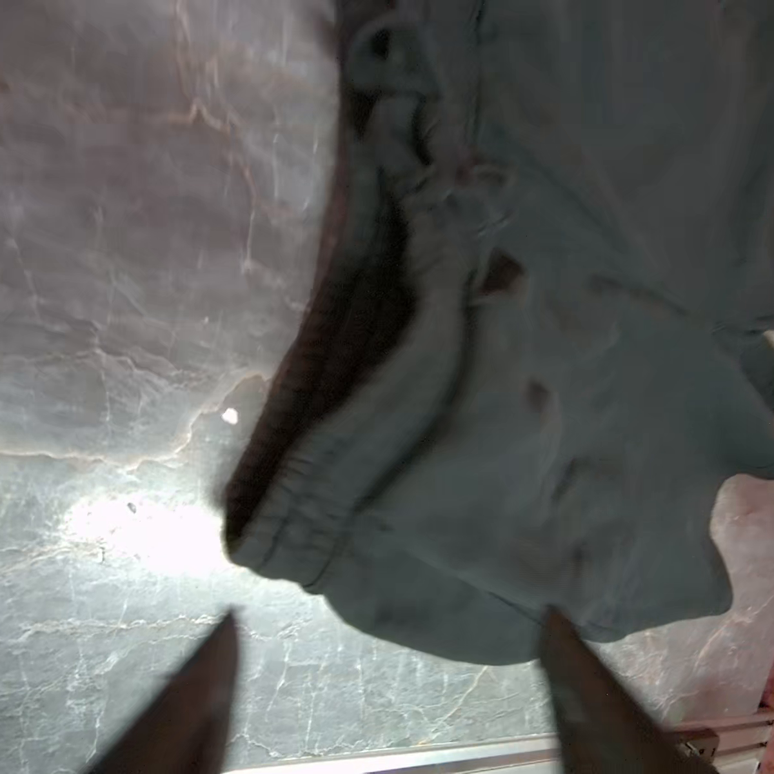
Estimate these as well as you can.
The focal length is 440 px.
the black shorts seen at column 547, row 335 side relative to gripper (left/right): right
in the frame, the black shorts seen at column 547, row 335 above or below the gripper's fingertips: above
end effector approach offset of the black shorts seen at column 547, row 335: 165mm
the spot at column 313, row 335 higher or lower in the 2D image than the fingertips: higher
